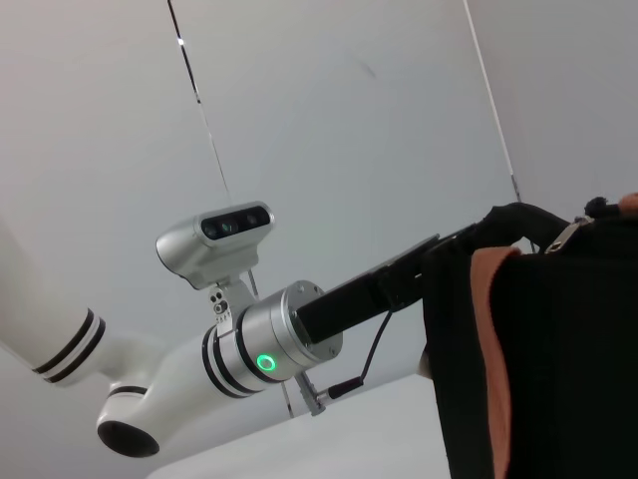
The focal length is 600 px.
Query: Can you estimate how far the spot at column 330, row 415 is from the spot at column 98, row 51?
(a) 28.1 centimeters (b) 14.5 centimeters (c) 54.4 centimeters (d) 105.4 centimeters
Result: c
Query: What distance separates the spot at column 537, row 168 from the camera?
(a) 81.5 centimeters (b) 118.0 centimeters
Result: a
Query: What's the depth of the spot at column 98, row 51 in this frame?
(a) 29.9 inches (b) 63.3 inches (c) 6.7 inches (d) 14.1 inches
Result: a
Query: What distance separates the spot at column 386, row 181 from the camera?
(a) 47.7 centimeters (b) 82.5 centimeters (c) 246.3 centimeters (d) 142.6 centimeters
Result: b
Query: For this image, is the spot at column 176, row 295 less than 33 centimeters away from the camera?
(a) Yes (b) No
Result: b
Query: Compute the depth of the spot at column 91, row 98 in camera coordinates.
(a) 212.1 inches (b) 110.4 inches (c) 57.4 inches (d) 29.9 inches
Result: d
